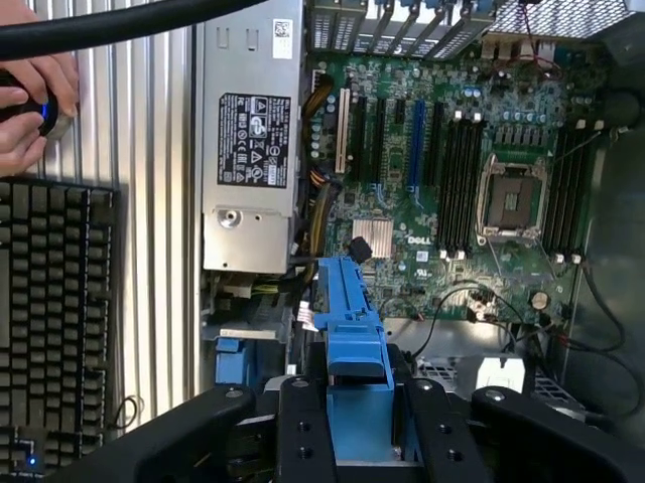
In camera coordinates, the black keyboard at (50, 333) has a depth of 44.3 cm.
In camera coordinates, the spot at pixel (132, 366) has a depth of 49.3 cm.
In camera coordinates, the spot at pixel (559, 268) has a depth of 46.6 cm.
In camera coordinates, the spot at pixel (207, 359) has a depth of 33.0 cm.
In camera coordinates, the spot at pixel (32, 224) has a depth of 42.3 cm.
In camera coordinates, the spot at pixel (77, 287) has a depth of 43.3 cm.
